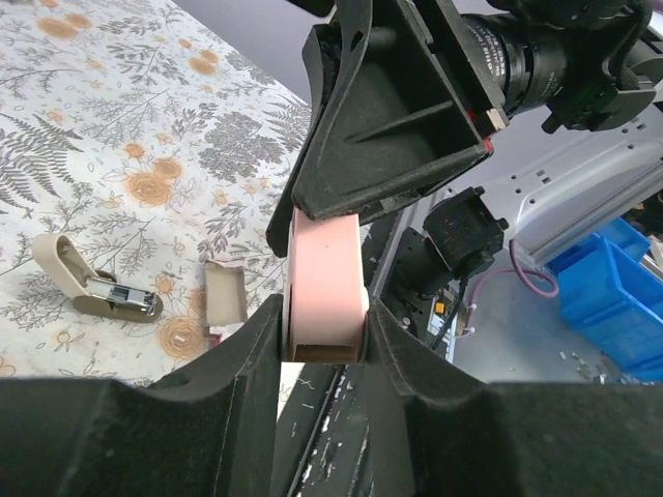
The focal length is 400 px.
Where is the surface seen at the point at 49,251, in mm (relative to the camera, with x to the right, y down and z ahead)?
(-190, -2, 265)

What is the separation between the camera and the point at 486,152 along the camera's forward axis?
0.16m

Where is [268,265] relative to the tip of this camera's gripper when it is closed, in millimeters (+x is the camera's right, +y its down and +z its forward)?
(-69, -6, 298)

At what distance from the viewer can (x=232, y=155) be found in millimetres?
524

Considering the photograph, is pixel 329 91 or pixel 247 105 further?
pixel 247 105

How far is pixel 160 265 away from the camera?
1.240ft

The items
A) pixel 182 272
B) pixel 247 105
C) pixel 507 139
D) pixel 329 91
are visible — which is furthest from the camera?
pixel 507 139

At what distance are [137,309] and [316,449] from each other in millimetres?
195

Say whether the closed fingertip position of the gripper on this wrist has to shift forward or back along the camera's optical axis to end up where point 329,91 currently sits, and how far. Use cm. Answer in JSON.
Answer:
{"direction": "forward", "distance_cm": 3.7}

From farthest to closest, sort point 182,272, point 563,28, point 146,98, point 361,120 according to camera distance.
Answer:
point 146,98 > point 182,272 > point 563,28 > point 361,120

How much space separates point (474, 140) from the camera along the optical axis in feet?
0.51

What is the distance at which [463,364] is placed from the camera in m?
0.51

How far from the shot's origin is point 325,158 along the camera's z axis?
0.14m

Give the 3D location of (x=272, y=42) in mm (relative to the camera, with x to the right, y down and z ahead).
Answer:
(-109, -376, 713)

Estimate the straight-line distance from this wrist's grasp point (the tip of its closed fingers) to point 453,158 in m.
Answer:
0.07

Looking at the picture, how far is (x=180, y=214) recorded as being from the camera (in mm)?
425

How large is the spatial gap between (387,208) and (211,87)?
0.50 meters

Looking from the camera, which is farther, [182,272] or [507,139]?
[507,139]

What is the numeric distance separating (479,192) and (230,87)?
1.326 feet

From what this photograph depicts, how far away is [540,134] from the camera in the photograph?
27.22 inches

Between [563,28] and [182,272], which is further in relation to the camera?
[182,272]

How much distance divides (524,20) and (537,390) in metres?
0.24

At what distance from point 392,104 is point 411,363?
114 millimetres

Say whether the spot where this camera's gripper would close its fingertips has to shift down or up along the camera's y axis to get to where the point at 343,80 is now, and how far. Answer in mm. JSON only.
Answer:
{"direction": "up", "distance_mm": 84}

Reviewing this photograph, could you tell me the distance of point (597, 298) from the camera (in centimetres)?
67.4

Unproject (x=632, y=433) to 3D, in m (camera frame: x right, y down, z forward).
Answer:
(0.023, 0.014, 0.031)

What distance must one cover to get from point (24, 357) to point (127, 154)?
0.24 m
